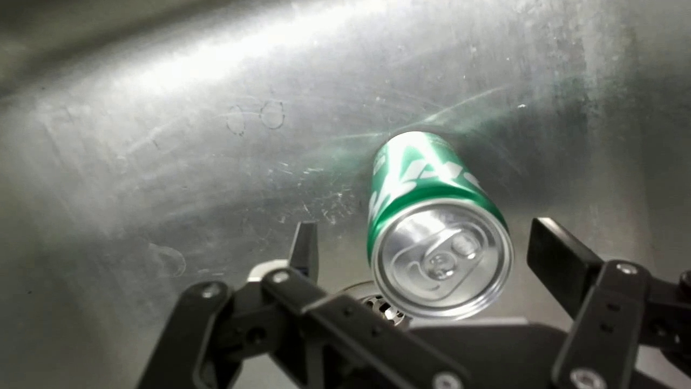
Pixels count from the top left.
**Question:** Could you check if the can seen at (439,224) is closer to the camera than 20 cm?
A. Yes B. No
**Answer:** A. Yes

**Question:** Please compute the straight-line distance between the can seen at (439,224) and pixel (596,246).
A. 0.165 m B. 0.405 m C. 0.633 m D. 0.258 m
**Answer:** A. 0.165 m

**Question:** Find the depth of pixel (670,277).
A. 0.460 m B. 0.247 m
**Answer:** B. 0.247 m

